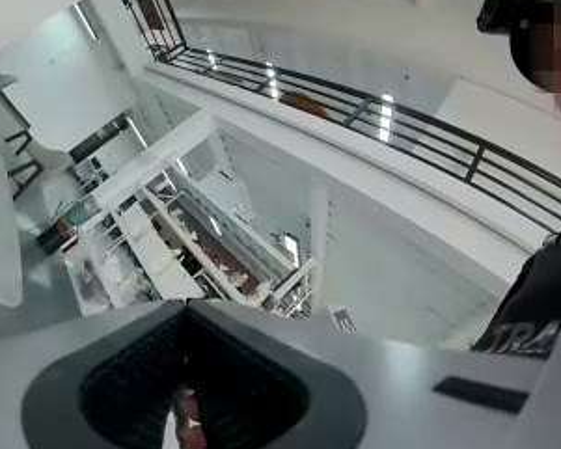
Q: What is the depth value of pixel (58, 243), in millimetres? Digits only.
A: 2104
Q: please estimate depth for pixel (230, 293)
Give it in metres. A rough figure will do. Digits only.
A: 2.25
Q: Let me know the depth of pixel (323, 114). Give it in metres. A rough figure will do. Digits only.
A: 3.17
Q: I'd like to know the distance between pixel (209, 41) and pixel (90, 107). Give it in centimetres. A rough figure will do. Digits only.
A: 343
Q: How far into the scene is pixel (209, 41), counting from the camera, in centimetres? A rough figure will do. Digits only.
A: 574
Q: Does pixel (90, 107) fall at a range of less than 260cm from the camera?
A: no
